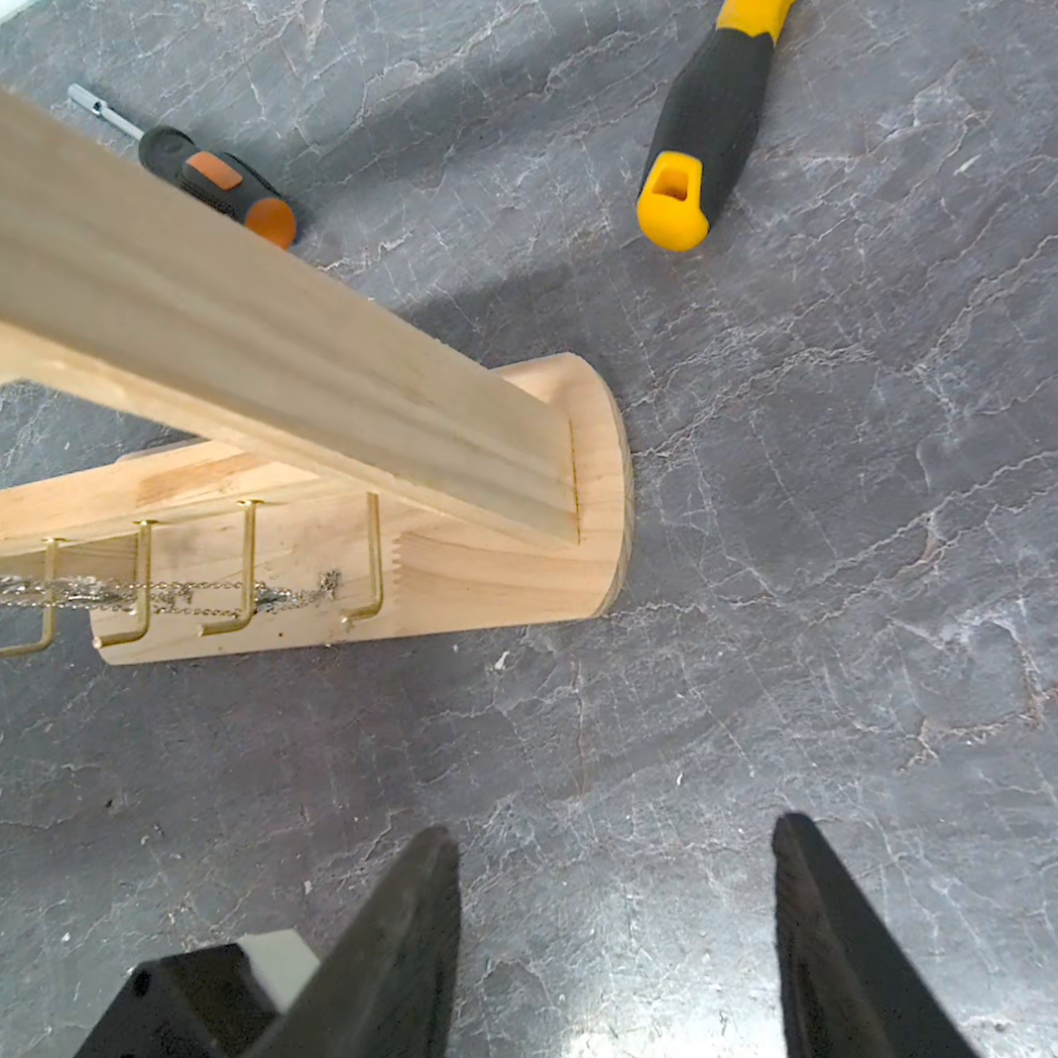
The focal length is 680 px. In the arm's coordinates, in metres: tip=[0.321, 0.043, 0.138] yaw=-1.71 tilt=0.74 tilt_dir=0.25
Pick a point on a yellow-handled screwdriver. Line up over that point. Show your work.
Yellow-handled screwdriver: pixel (717, 110)
Where the gripper would land: (750, 756)
Offset right in the picture ≈ 0.002 m
Offset up in the picture ≈ 0.196 m
Picture right, in the arm's axes = (cos(yaw), sin(yaw)) = (cos(-1.71), sin(-1.71)) = (-0.139, -0.990)
Picture up, in the arm's axes = (-sin(yaw), cos(yaw)) = (0.990, -0.139)
Move = offset right × picture right + offset up × picture up = 0.002 × (-0.139, -0.990) + 0.196 × (0.990, -0.139) = (0.194, -0.029) m
Goal = tip + move = (0.321, 0.043) + (0.194, -0.029) = (0.515, 0.014) m
Length of the move = √(0.194² + (-0.029)²) = 0.196 m
Already lined up (within 0.02 m)? 0.196 ≥ 0.02, so no
